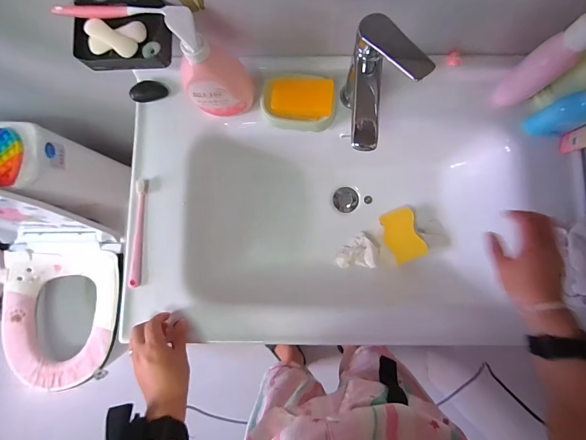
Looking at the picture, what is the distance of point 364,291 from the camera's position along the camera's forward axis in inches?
26.54

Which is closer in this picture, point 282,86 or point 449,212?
point 282,86

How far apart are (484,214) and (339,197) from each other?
0.985 feet

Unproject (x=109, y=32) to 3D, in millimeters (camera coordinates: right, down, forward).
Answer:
(-264, -272, 461)

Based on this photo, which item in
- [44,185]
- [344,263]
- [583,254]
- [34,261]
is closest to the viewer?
[583,254]

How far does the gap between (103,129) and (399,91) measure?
73.7 centimetres

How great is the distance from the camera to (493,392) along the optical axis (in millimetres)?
817

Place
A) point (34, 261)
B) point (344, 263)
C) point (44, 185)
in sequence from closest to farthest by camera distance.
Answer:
point (344, 263) → point (44, 185) → point (34, 261)

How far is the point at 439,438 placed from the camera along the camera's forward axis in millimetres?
326

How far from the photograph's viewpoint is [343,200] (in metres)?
0.708

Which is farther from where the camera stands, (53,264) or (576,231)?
(53,264)

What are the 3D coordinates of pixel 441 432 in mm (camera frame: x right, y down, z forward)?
(160, 228, 331)

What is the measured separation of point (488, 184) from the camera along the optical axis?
1.992 ft

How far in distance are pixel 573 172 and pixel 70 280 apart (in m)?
1.479

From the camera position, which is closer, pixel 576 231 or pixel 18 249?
pixel 576 231

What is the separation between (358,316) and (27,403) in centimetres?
186.1

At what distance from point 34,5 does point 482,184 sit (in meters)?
0.950

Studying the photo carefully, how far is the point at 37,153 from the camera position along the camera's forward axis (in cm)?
70.0

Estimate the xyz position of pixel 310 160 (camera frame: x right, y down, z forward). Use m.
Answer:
(0.039, -0.128, 0.675)

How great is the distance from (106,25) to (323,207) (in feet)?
1.607

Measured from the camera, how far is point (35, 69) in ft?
2.229

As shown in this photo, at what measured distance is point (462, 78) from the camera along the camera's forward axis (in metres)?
0.545

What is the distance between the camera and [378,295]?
2.170 feet
